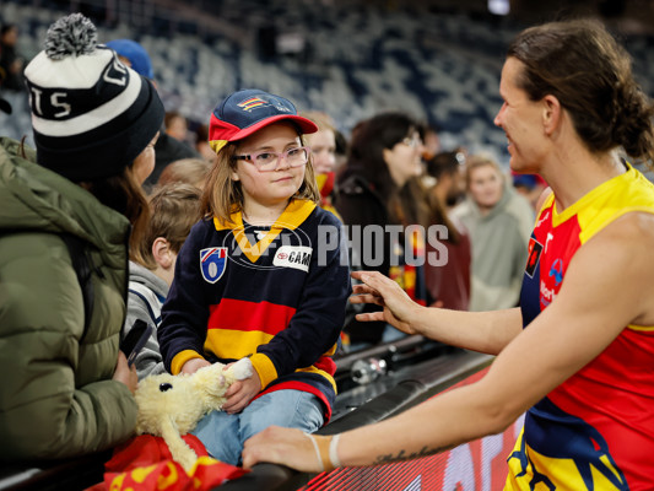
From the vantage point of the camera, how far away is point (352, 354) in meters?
2.66

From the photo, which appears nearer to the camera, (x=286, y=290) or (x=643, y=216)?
(x=643, y=216)

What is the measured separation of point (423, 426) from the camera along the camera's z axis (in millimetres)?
1264

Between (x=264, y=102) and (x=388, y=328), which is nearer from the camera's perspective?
(x=264, y=102)

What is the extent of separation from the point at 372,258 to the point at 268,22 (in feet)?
45.0

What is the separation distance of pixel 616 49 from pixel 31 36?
34.4 feet

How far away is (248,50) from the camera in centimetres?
1523

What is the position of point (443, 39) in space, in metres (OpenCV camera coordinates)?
(3.45, -6.08, 20.23)

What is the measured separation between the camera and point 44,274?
47.7 inches

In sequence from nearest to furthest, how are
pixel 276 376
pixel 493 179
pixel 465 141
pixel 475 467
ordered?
1. pixel 276 376
2. pixel 475 467
3. pixel 493 179
4. pixel 465 141

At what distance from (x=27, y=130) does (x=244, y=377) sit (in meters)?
7.65

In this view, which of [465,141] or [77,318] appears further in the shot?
[465,141]

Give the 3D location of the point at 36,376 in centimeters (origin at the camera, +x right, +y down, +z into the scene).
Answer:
(-50, 22, 118)

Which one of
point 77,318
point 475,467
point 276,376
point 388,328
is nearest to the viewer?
point 77,318

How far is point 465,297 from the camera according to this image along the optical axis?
14.2 feet

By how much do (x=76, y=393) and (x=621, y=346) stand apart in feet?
3.41

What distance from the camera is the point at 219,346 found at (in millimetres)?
1834

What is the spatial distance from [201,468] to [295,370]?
51 cm

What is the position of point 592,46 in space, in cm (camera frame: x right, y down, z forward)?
(52, -39, 134)

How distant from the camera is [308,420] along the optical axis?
171 centimetres

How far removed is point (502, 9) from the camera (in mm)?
22072

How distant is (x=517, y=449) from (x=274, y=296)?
2.35 ft

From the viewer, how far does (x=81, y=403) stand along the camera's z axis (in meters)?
1.28
